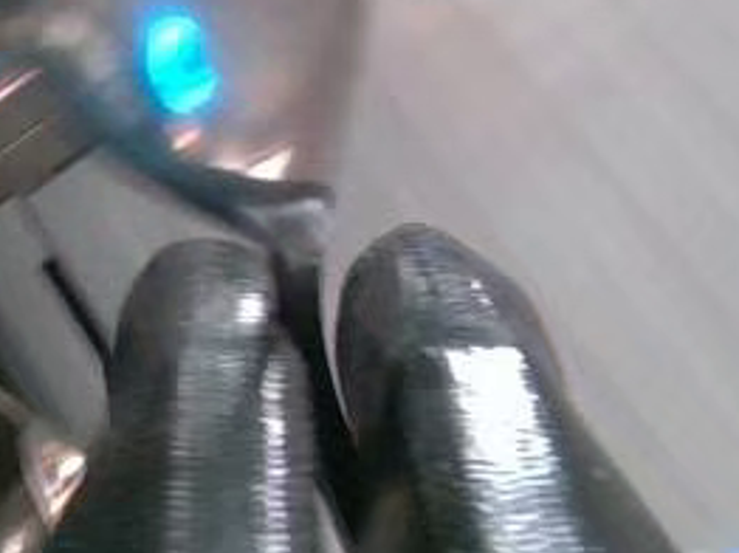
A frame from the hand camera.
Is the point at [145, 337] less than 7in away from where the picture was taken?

Yes

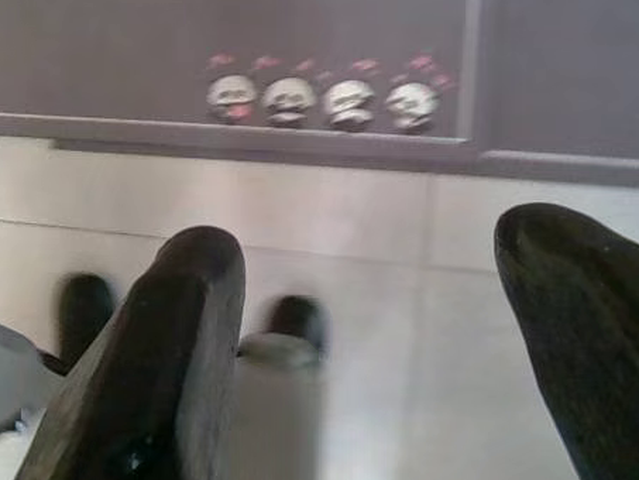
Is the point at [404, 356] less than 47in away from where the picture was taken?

Yes

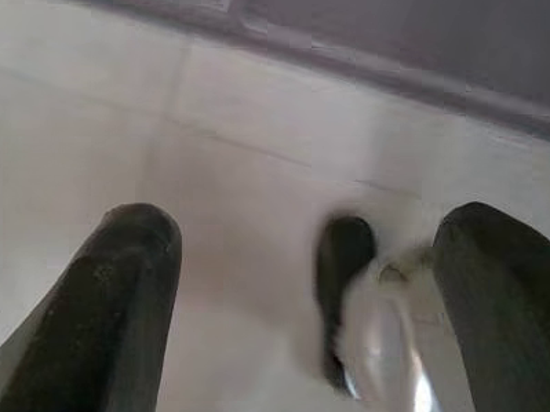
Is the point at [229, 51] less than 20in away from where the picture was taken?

No

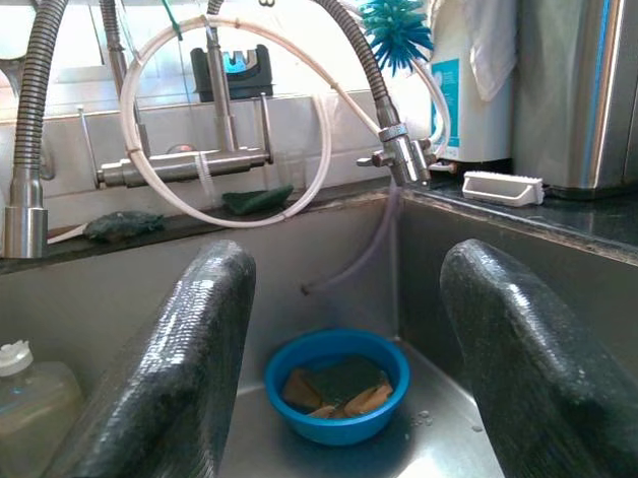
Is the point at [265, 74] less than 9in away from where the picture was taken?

No

